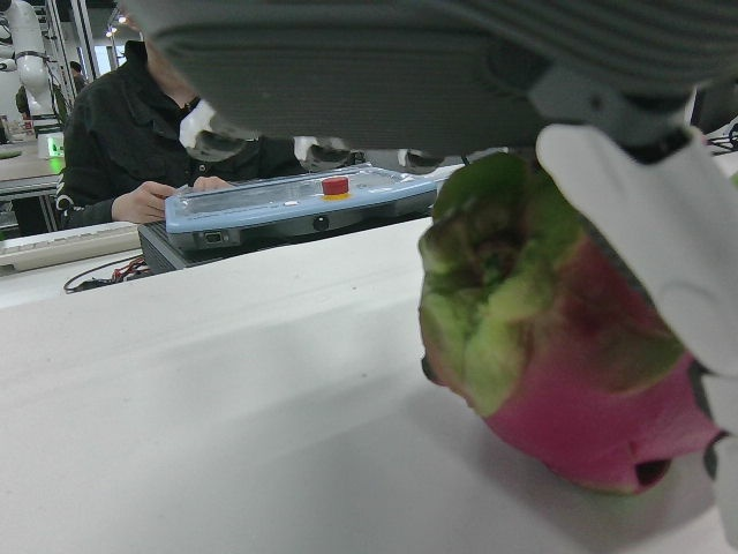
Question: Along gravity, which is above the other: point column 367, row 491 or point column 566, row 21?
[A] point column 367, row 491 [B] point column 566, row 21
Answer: B

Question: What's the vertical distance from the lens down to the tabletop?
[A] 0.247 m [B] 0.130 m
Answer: B

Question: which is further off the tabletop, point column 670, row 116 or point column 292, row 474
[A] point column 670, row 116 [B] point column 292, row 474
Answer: A

